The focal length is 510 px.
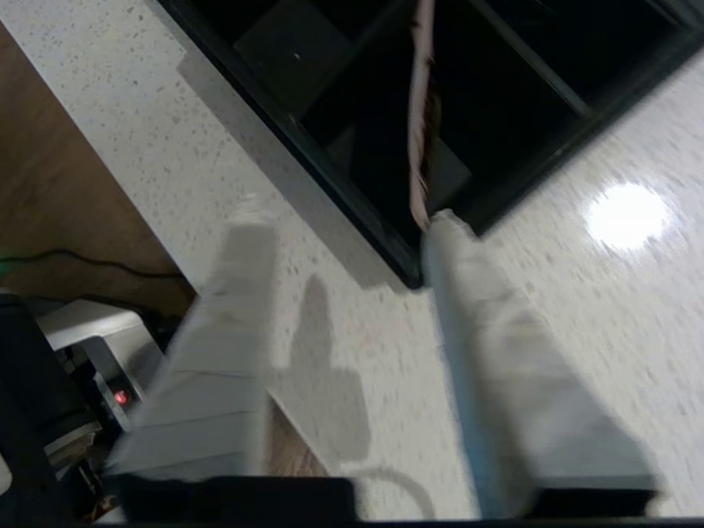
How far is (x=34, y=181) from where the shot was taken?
126.5cm

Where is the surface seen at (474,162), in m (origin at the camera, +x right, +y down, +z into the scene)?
(0.056, -0.047, 0.239)

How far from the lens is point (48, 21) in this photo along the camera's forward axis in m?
0.302

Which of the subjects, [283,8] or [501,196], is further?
[283,8]

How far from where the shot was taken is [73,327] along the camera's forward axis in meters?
0.974

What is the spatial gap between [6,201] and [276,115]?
1.435 metres

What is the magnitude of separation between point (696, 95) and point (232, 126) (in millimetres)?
228

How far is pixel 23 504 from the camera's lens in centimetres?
33.6

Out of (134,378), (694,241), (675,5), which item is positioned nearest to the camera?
(675,5)

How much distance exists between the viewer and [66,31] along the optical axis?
0.300 meters

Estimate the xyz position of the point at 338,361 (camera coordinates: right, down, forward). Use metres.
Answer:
(-0.008, 0.052, 0.264)

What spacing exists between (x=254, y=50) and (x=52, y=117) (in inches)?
49.35

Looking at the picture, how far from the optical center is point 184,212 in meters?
0.287

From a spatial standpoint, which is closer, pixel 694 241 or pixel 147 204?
pixel 694 241

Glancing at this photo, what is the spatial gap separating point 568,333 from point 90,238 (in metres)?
1.248

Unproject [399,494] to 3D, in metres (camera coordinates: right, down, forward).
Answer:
(0.023, 0.116, 0.253)

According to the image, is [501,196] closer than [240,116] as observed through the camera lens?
Yes

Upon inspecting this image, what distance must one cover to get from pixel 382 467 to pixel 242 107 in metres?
0.209

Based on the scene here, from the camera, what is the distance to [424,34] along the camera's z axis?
0.583 feet

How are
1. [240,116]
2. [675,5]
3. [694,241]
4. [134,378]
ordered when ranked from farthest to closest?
[134,378] → [240,116] → [694,241] → [675,5]

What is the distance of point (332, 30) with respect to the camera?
258mm

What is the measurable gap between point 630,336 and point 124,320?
0.939 m

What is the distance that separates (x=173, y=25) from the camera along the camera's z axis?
0.940ft
